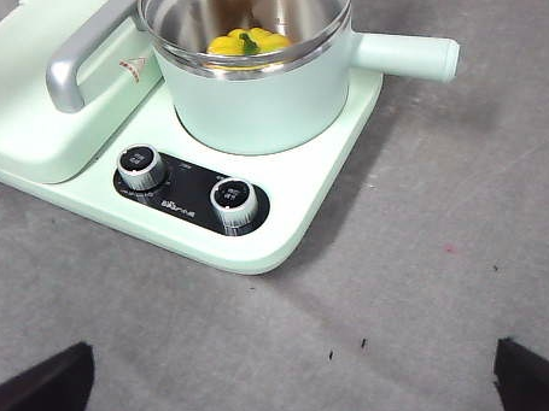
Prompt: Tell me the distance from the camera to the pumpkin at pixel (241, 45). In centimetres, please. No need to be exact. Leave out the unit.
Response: 45

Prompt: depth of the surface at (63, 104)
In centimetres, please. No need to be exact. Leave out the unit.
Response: 44

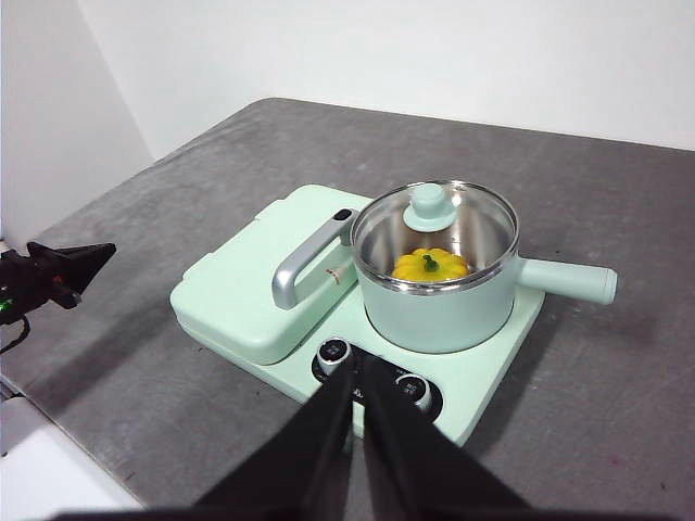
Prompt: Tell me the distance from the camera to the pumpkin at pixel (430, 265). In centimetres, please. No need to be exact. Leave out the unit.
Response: 47

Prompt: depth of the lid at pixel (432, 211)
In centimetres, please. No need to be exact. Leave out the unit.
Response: 44

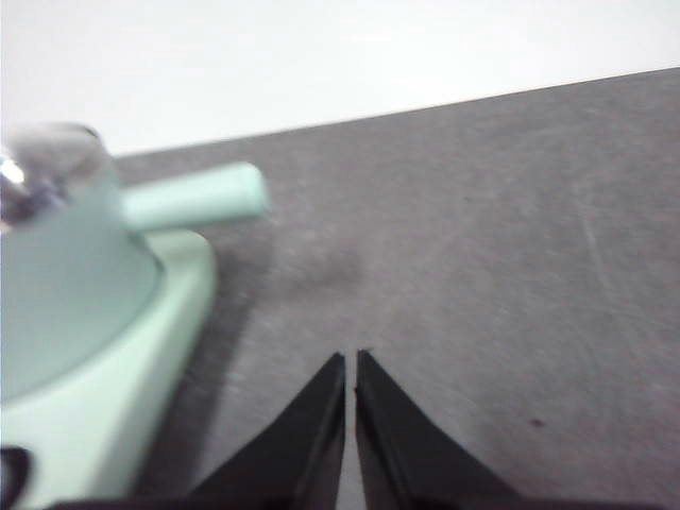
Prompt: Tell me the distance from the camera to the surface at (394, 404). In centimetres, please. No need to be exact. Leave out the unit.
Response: 9

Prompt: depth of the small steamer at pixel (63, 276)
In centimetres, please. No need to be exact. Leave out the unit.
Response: 24

